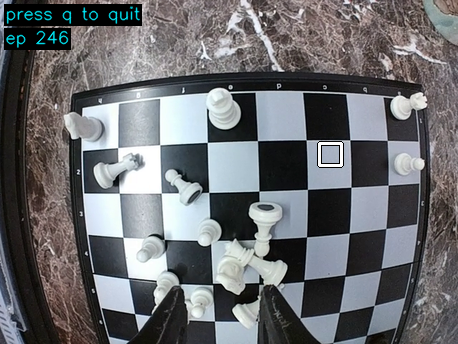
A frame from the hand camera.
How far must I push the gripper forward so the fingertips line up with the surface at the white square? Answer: around 7.7cm
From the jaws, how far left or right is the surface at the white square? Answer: right 7.0cm
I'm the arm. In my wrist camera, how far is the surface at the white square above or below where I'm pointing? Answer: up 3.4cm
